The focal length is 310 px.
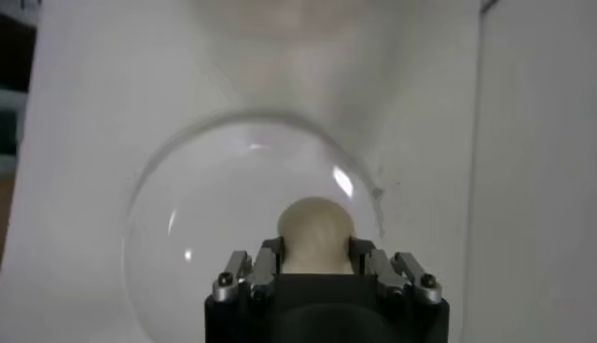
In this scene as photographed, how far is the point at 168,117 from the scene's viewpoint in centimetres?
38.6

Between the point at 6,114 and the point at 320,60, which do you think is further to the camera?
the point at 6,114

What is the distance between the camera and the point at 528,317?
13.99 inches

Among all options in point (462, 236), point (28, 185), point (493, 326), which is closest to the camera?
point (28, 185)

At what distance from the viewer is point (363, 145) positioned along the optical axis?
1.429 feet

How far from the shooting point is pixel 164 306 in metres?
0.369

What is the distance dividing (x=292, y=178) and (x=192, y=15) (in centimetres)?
25.0

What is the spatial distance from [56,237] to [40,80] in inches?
7.37

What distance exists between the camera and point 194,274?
38.0 cm

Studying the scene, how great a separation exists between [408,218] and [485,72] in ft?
0.834

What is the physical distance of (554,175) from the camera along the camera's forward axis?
0.342 meters

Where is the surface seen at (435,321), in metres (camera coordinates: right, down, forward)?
(0.059, 0.066, 0.134)

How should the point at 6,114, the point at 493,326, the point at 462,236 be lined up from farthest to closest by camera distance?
1. the point at 6,114
2. the point at 462,236
3. the point at 493,326

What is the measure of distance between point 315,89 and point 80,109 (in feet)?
0.970

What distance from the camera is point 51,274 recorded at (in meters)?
0.355

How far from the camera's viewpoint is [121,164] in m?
0.374

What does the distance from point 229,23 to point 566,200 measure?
452 millimetres

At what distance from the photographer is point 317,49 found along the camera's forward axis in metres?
0.426

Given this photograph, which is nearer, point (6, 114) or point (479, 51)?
point (479, 51)

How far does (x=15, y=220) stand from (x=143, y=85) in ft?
0.700

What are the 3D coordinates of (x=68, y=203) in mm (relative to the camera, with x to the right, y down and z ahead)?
(-279, 37, 361)

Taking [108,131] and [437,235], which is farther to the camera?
[437,235]

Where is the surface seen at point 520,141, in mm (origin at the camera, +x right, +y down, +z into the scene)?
(281, -41, 390)
